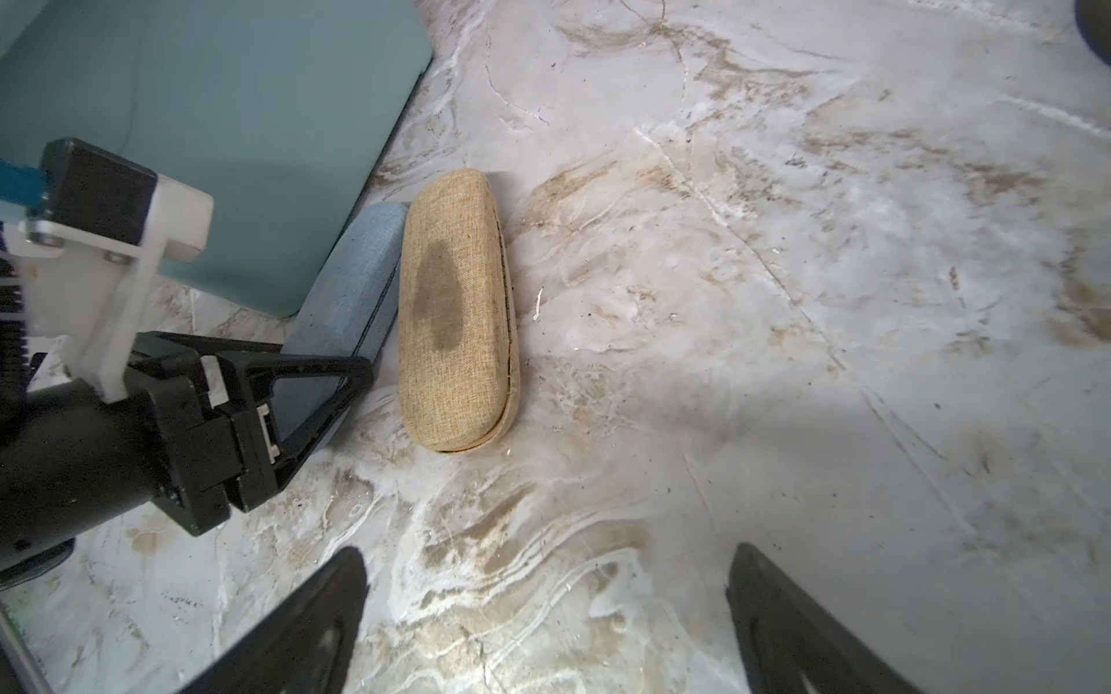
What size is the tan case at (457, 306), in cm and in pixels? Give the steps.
Actual size: about 15.2 cm
Edge pixels: (456, 171), (460, 451)
Size in pixels = sqrt((460 - 456)^2 + (451 - 171)^2) = 280 px
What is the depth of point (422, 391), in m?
0.190
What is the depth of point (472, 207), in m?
0.217
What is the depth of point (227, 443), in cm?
16.5
